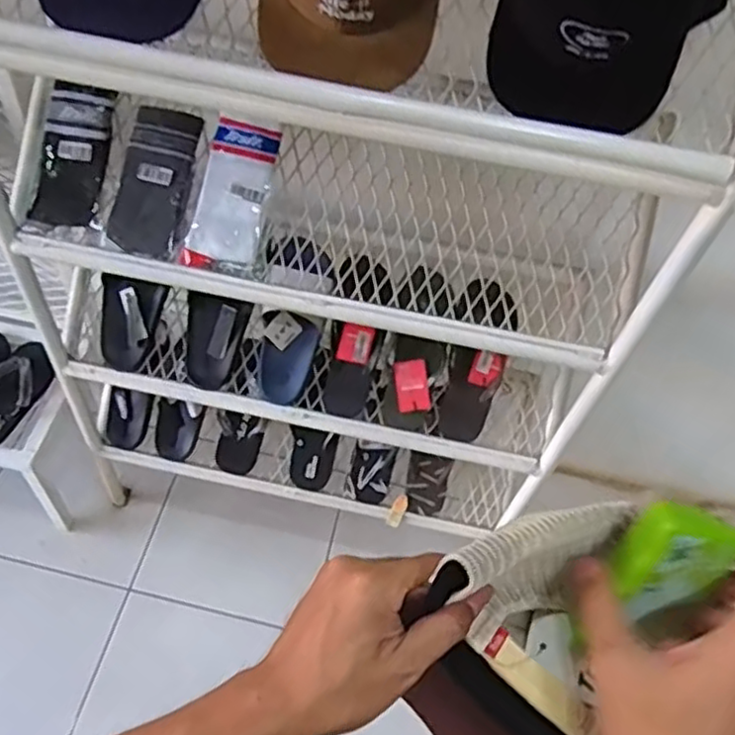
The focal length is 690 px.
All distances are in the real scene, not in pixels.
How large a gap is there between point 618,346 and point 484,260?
20.4 cm

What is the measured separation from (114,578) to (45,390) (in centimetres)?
44.2

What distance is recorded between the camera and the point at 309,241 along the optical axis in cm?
94.7

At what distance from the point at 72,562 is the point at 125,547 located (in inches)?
4.55

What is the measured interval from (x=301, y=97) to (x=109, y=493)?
1.134 m

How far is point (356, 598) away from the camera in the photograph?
35.8 cm

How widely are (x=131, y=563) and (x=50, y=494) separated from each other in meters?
0.233

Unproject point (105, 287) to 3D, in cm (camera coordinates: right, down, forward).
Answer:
(-43.3, -13.2, 113.5)

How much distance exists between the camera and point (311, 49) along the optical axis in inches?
27.74

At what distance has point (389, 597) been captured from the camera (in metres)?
0.360

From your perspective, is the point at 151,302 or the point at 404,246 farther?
the point at 151,302

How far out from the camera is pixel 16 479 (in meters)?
1.569

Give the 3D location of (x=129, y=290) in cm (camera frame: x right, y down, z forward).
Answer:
(-39.1, -12.6, 112.8)

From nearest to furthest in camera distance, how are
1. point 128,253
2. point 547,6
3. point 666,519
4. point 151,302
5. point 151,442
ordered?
1. point 666,519
2. point 547,6
3. point 128,253
4. point 151,302
5. point 151,442

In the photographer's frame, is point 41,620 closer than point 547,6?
No

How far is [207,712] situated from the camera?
14.26 inches

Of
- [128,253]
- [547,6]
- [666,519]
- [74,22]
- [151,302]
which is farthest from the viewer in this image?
[151,302]

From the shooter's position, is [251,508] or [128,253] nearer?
[128,253]

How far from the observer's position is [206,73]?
2.393 feet

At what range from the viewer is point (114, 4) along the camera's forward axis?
0.704 metres

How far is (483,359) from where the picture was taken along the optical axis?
3.711 ft

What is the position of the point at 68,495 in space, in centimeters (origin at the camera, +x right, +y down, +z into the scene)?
(-66.9, 28.6, 151.0)

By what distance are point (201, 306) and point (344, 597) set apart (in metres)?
0.824
